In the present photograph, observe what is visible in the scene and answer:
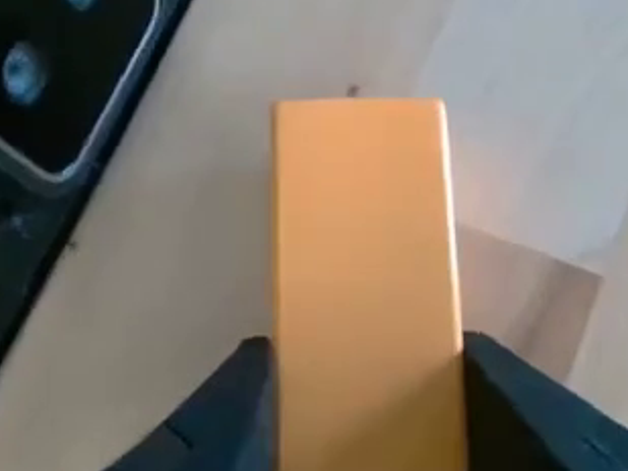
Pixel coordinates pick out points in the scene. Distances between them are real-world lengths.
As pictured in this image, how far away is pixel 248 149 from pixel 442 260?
0.046 meters

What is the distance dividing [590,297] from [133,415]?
0.081m

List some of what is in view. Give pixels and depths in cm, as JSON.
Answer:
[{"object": "orange brick", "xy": [368, 301], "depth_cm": 9.8}]

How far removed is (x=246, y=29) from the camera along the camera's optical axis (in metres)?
0.132

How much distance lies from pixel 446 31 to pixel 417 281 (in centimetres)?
5.6

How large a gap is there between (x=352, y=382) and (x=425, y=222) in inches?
1.03

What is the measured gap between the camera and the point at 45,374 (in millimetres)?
117

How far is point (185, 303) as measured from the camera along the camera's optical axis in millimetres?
118

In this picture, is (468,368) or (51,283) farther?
(51,283)

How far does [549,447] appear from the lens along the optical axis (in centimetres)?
6.8

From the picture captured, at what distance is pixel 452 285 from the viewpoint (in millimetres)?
98

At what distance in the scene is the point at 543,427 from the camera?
0.239 ft

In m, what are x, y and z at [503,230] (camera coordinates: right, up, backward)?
(0.033, 0.001, -0.116)

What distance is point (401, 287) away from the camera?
9.8cm

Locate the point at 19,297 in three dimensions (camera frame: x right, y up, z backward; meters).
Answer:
(-0.054, -0.011, -0.119)

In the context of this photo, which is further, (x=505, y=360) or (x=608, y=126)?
(x=608, y=126)

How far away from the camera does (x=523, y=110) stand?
0.122 metres
